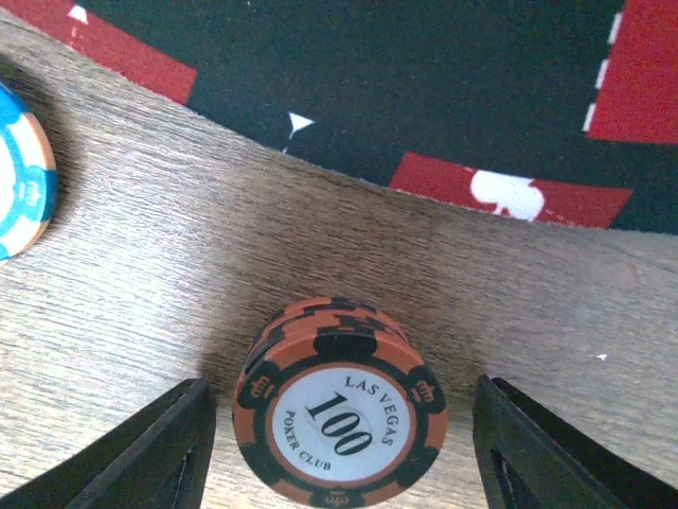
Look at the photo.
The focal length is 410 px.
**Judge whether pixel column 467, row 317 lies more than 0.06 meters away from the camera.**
yes

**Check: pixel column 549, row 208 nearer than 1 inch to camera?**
no

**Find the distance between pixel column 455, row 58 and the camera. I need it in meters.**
0.074 meters

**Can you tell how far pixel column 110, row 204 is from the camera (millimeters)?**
84 millimeters

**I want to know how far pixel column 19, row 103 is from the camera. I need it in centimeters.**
7.4 centimeters

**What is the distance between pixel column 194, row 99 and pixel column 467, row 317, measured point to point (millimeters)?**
72 millimeters

